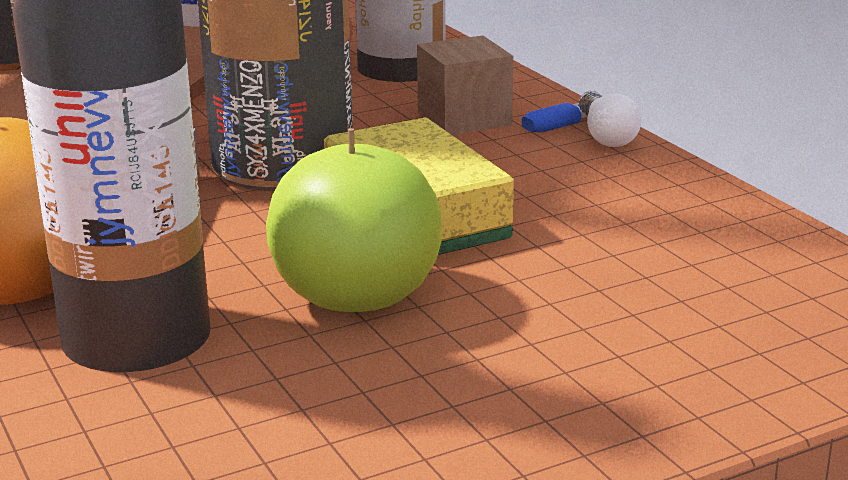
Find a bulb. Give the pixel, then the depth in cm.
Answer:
(611, 117), 71.8 cm

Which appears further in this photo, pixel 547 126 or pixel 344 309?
pixel 547 126

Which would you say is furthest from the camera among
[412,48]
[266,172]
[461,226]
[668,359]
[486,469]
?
[412,48]

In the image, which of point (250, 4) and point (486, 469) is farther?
point (250, 4)

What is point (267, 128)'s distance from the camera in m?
0.67

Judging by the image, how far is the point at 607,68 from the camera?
3318mm

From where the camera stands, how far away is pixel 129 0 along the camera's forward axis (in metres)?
0.47

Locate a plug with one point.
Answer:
(552,117)

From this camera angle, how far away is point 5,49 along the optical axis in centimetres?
82.1

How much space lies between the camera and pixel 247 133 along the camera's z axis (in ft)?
2.20

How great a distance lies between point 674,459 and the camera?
0.47 metres

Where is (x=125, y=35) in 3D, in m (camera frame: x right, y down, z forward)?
(-0.104, -0.071, 0.476)

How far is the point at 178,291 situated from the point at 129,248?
0.096ft

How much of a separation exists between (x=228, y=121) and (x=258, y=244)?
76 millimetres

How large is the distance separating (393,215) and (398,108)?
0.27 metres

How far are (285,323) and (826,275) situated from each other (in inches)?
9.30

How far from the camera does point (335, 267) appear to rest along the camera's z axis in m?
0.54

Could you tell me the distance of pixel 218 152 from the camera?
68.9cm

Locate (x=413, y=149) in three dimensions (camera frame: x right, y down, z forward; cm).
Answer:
(-0.5, -4.3, 65.2)
